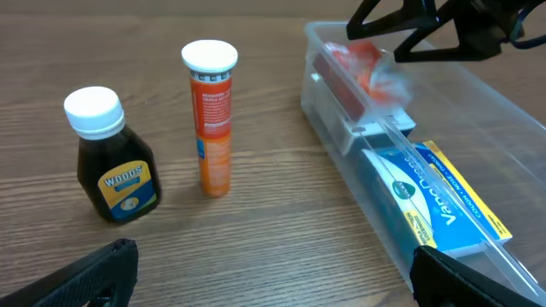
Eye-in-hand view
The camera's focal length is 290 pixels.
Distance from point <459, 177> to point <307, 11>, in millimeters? approx 468 mm
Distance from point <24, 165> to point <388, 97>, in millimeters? approx 353 mm
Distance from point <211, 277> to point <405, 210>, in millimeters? approx 163 mm
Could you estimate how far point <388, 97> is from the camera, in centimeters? It's roughly 28.6 cm from the lens.
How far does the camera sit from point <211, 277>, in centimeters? About 21.4 cm from the camera.
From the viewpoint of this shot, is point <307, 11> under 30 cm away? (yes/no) no
